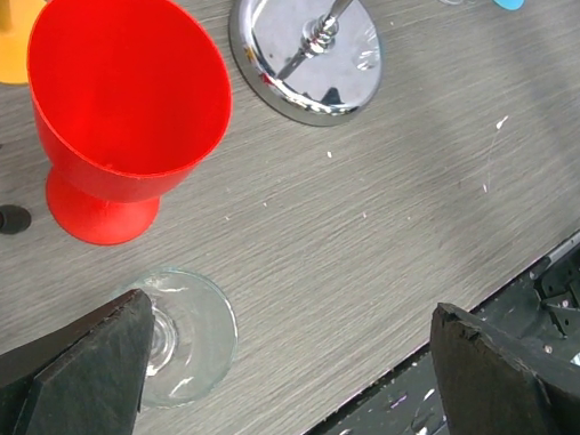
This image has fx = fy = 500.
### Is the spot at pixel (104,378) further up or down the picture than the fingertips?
down

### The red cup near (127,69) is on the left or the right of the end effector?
left

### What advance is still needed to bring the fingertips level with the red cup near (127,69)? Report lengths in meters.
0.15 m

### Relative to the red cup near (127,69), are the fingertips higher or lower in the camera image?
lower

